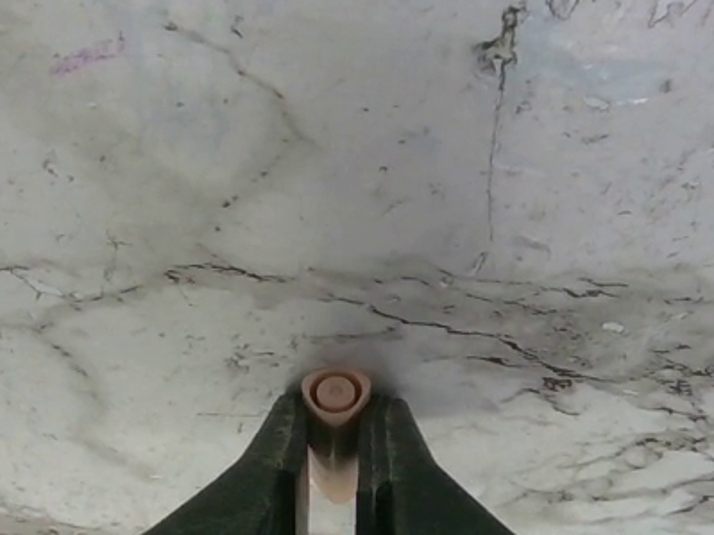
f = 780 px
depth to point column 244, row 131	4.1 inches
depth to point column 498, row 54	3.7 inches
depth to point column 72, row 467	6.7 inches
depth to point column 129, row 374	5.7 inches
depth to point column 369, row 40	3.7 inches
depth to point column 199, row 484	6.9 inches
